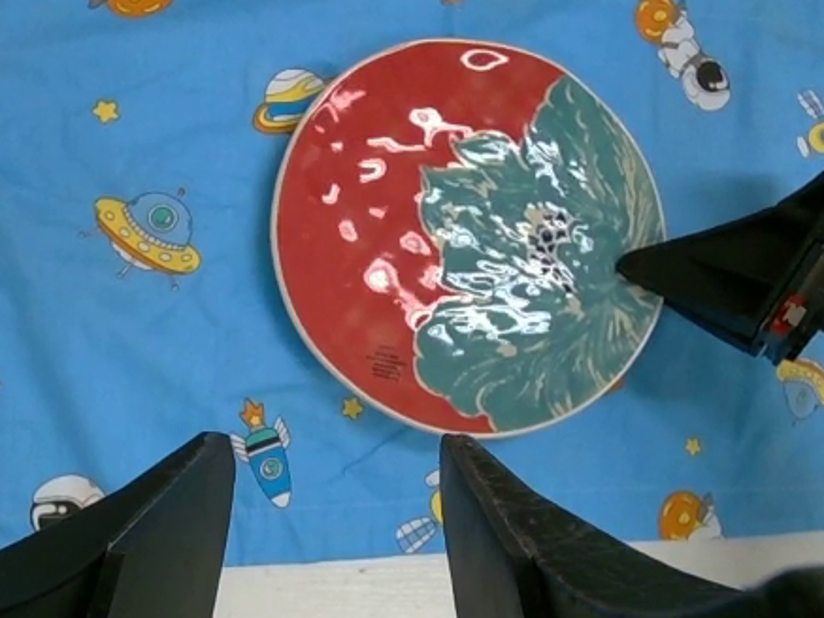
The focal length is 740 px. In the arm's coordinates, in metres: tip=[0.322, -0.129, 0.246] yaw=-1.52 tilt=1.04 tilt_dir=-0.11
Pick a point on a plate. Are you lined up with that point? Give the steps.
Plate: at (464, 195)
Going straight down, the gripper lands at: (230, 456)
Error right in the picture ≈ 0.124 m
Error up in the picture ≈ 0.142 m
Picture right, in the arm's axes = (cos(yaw), sin(yaw)) = (cos(-1.52), sin(-1.52)) = (0.051, -0.999)
Picture up, in the arm's axes = (-sin(yaw), cos(yaw)) = (0.999, 0.051)
Move = error right × picture right + error up × picture up = 0.124 × (0.051, -0.999) + 0.142 × (0.999, 0.051) = (0.148, -0.117) m
New position = tip + move = (0.322, -0.129) + (0.148, -0.117) = (0.470, -0.246) m
Distance to move = √(0.148² + (-0.117)²) = 0.189 m
Lined up (within 0.02 m)? 0.189 ≥ 0.02, so no
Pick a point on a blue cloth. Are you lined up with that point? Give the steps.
Blue cloth: at (93, 360)
Going straight down, the gripper lands at: (230, 456)
Error right in the picture ≈ -0.067 m
Error up in the picture ≈ 0.046 m
Picture right, in the arm's axes = (cos(yaw), sin(yaw)) = (cos(-1.52), sin(-1.52)) = (0.051, -0.999)
Picture up, in the arm's axes = (-sin(yaw), cos(yaw)) = (0.999, 0.051)
Move = error right × picture right + error up × picture up = -0.067 × (0.051, -0.999) + 0.046 × (0.999, 0.051) = (0.043, 0.069) m
New position = tip + move = (0.322, -0.129) + (0.043, 0.069) = (0.365, -0.060) m
Distance to move = √(0.043² + 0.069²) = 0.081 m
Lined up (within 0.02 m)? 0.081 ≥ 0.02, so no
